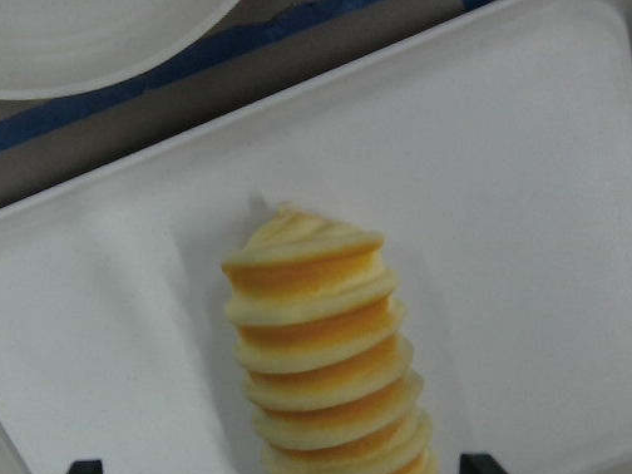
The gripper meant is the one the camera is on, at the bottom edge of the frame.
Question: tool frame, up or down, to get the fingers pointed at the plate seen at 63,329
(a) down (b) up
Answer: b

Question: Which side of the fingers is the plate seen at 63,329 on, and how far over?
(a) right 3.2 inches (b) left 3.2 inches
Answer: b

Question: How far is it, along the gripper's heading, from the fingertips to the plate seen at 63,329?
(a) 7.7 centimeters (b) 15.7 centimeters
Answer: a

